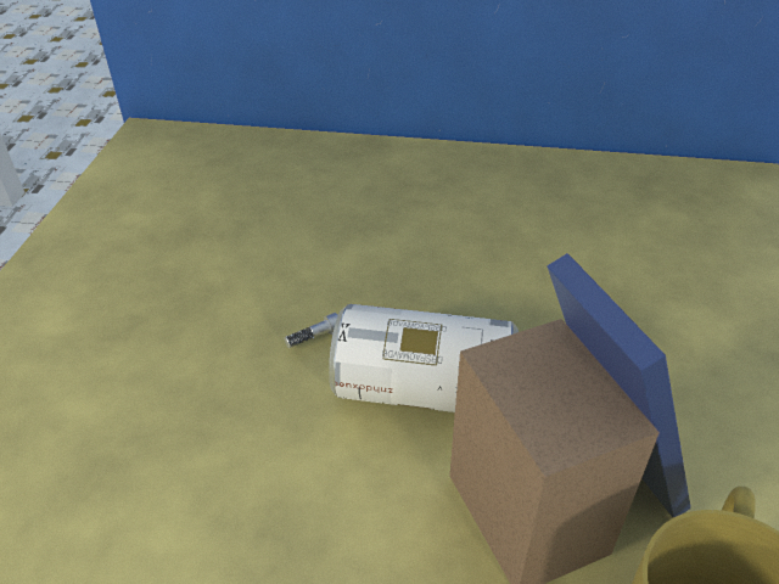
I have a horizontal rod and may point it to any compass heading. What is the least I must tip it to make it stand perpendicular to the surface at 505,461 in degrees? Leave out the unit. 0
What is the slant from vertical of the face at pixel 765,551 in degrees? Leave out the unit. 1
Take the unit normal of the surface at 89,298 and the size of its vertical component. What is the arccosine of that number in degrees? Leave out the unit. 0
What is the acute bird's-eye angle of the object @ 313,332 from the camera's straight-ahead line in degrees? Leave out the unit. 59
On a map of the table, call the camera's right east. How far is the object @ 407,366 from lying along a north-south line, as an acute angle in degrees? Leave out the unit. 80
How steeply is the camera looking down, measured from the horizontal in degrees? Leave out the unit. 42
